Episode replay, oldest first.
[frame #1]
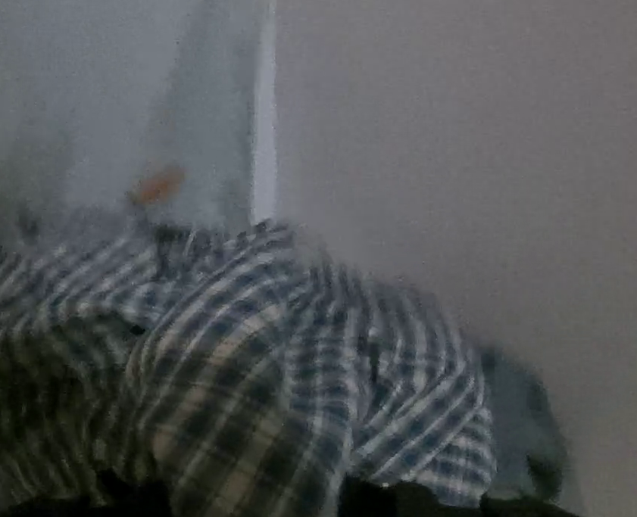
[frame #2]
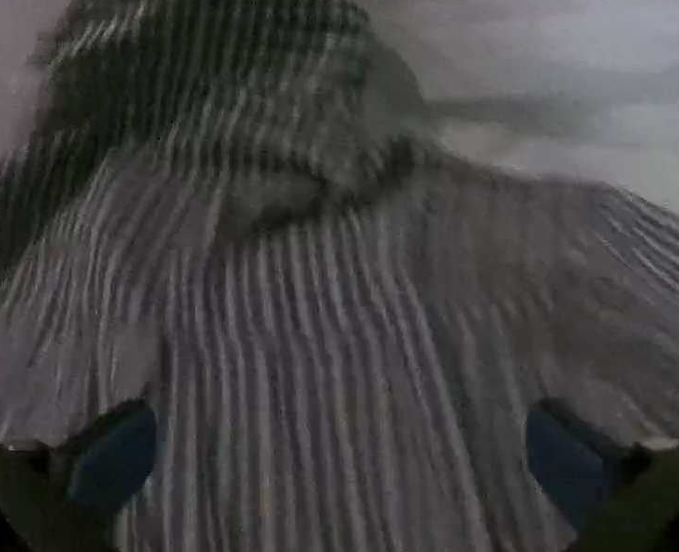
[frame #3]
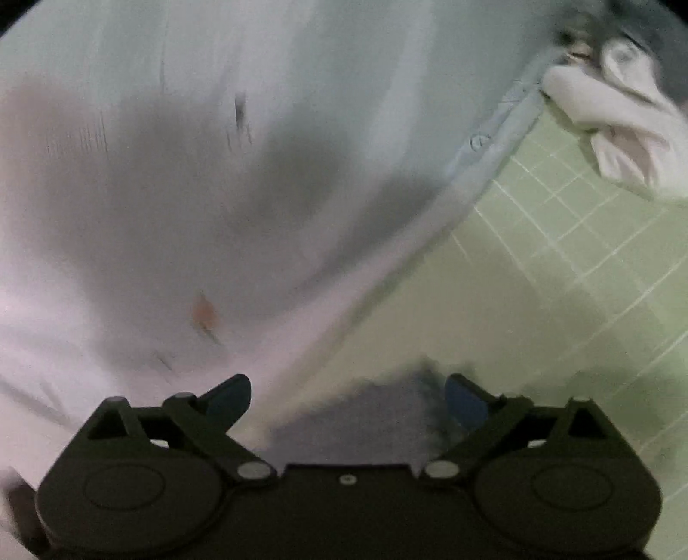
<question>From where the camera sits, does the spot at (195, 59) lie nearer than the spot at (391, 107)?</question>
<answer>Yes</answer>
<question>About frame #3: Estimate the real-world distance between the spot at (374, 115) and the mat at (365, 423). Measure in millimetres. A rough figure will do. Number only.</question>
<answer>294</answer>
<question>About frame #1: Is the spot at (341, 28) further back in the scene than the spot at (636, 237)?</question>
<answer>Yes</answer>
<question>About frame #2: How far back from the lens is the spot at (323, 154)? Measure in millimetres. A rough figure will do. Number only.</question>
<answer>322</answer>
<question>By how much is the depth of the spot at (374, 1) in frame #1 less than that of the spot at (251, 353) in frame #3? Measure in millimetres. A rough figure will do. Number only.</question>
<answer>170</answer>
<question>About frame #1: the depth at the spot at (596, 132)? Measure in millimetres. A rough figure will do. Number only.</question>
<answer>198</answer>
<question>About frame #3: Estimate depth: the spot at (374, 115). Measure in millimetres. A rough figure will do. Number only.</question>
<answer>280</answer>
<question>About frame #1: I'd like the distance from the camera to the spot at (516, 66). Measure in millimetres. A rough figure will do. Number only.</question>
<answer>222</answer>
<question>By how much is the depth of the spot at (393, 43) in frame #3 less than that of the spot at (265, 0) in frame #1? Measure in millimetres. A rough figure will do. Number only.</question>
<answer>127</answer>
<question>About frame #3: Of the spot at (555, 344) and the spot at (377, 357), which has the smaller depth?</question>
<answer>spot at (555, 344)</answer>
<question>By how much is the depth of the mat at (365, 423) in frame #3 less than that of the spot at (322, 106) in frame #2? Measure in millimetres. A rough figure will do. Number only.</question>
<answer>51</answer>
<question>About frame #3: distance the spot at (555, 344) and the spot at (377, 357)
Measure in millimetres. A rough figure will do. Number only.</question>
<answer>172</answer>
